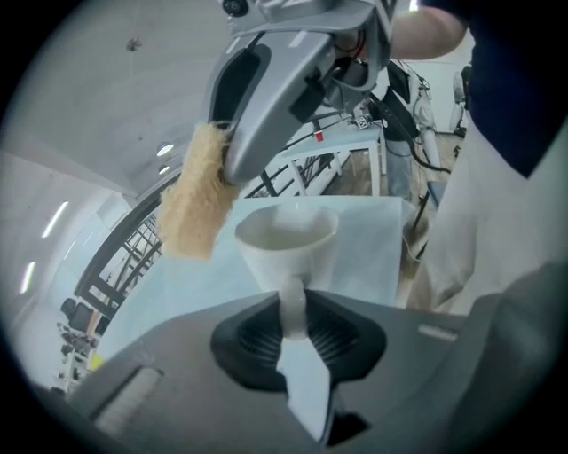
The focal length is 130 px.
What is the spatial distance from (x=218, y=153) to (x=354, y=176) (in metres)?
2.348

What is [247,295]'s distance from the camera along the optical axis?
0.190 meters

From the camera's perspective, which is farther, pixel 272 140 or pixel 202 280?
pixel 202 280

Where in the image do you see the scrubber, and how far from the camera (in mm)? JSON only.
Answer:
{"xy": [197, 203], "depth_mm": 65}

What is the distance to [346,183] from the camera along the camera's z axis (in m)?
1.934

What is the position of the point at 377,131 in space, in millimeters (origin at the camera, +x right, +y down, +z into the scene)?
(666, -717, 775)

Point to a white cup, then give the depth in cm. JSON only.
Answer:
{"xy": [287, 235], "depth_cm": 16.0}

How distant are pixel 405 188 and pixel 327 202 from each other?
3.917 feet

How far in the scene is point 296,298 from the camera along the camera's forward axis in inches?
3.69

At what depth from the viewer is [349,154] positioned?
258.7 centimetres

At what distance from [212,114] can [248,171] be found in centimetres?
5.2

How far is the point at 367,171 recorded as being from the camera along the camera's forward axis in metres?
1.955

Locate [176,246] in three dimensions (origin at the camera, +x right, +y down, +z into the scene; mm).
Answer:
(-71, 12, 69)

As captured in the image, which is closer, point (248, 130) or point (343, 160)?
point (248, 130)

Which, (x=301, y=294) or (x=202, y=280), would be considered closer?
(x=301, y=294)

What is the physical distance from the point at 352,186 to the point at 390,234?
1922 mm

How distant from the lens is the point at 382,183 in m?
1.538

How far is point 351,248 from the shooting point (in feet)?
0.594

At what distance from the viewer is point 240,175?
0.069 m
